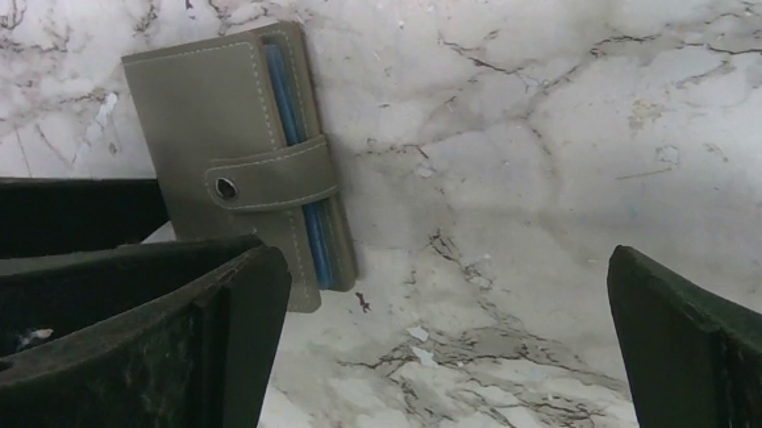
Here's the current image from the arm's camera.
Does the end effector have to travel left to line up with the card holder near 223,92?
Yes.
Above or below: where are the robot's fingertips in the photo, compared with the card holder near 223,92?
In the photo, the robot's fingertips are below the card holder near 223,92.
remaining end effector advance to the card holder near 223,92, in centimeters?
7.6 cm more.
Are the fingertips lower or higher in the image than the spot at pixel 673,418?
In the image, the fingertips appear higher than the spot at pixel 673,418.
